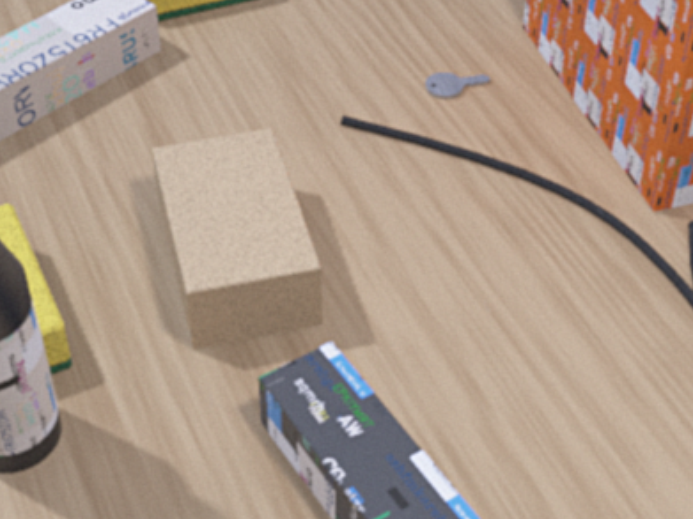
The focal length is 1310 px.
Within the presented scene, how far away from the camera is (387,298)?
0.727m

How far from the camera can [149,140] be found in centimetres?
82.0

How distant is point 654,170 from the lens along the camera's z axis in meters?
0.761

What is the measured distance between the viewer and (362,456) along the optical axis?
0.606 metres

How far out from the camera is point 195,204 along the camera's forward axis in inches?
28.10

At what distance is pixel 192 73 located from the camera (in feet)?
2.851

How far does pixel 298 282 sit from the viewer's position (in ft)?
2.244

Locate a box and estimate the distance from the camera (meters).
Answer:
[236, 238], 0.696 meters

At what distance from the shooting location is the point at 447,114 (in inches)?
33.05
